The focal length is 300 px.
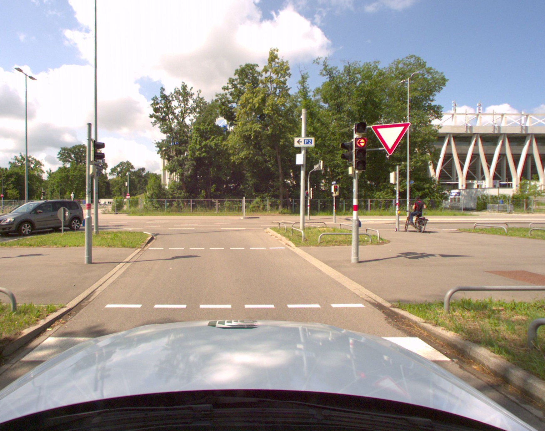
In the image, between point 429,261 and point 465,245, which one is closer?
point 429,261

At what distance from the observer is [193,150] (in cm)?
4017

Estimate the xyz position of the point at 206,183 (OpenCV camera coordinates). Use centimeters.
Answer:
(-1019, -484, 4472)

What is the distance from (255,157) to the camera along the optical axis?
37.3 m

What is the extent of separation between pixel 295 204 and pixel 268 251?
4137 centimetres

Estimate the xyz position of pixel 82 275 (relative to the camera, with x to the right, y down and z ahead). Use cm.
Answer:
(-399, 125, 588)

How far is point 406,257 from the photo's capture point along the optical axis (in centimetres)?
878

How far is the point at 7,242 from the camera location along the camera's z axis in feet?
32.5

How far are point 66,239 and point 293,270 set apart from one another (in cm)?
902

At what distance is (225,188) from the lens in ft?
148

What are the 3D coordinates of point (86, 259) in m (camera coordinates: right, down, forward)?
(-5.03, 1.16, 7.54)

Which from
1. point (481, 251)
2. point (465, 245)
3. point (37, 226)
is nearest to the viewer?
point (481, 251)

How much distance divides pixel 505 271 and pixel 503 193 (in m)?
60.0

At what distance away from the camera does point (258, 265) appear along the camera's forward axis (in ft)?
25.0

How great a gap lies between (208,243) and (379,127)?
6.92 m

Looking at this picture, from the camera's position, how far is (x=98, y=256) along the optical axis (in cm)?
794

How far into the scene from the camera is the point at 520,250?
34.1 ft

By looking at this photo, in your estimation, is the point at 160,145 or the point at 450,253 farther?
the point at 160,145

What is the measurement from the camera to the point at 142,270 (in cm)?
662

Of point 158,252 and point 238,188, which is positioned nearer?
point 158,252

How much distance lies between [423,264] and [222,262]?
491cm

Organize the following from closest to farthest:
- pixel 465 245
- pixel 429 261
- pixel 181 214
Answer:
1. pixel 429 261
2. pixel 465 245
3. pixel 181 214

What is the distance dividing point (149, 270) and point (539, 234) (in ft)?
54.5
